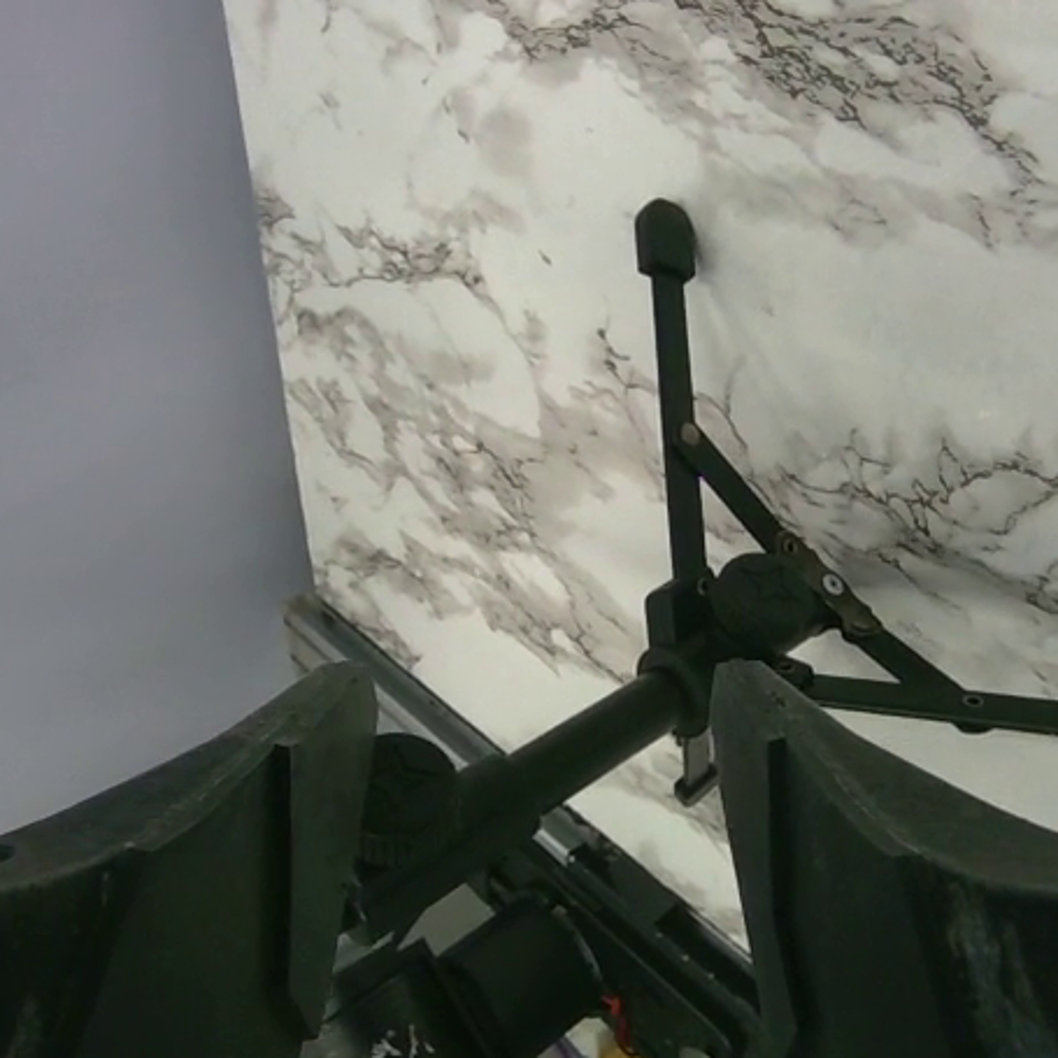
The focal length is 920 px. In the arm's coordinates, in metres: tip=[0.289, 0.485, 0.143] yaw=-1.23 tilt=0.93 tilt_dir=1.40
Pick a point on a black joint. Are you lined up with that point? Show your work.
Black joint: at (663, 231)
Spot straight below the gripper: (943, 492)
Gap right in the picture ≈ -0.083 m
Gap up in the picture ≈ 0.054 m
Picture right, in the arm's axes = (cos(yaw), sin(yaw)) = (cos(-1.23), sin(-1.23)) = (0.334, -0.942)
Picture up, in the arm's axes = (-sin(yaw), cos(yaw)) = (0.942, 0.334)
Move = gap right × picture right + gap up × picture up = -0.083 × (0.334, -0.942) + 0.054 × (0.942, 0.334) = (0.023, 0.096) m
New position = tip + move = (0.289, 0.485) + (0.023, 0.096) = (0.312, 0.581) m
Distance to move = √(0.023² + 0.096²) = 0.099 m
Lined up (within 0.02 m)? 0.099 ≥ 0.02, so no
